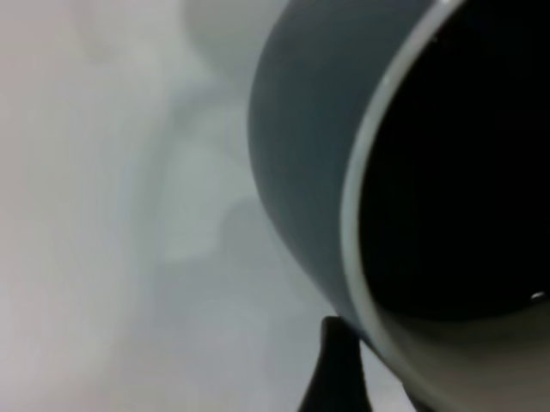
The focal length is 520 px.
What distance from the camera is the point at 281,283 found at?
18.3 centimetres

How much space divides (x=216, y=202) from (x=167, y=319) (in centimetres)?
4.5

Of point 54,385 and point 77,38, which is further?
point 54,385

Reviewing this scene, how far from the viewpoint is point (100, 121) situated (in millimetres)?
156

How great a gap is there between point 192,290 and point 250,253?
23 millimetres

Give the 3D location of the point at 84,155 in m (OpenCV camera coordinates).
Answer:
(-0.056, -0.016, 0.158)

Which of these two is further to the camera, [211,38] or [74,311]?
[74,311]

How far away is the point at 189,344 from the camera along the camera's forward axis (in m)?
0.18

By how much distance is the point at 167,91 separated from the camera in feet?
0.51

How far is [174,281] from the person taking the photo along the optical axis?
17.6cm

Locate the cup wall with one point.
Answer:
(309, 155)

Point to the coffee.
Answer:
[455, 172]

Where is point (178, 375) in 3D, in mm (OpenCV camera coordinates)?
(-33, 59, 188)

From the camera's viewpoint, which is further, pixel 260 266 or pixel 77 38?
pixel 260 266

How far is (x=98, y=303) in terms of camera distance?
0.17m

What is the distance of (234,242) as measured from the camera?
0.17 metres

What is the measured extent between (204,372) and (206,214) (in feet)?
0.20

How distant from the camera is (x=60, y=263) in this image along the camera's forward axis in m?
0.17

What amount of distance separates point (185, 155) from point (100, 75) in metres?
0.03
